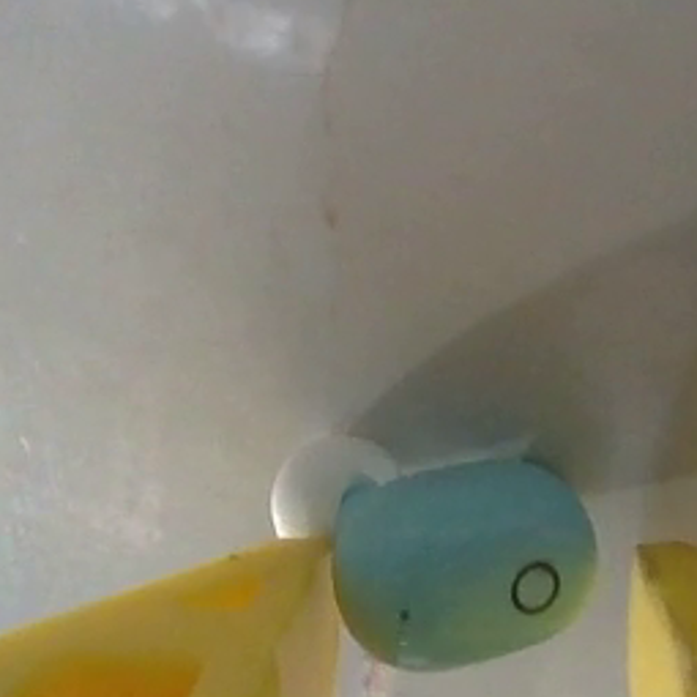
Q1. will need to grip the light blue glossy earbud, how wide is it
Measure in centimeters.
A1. 2.2 centimetres.

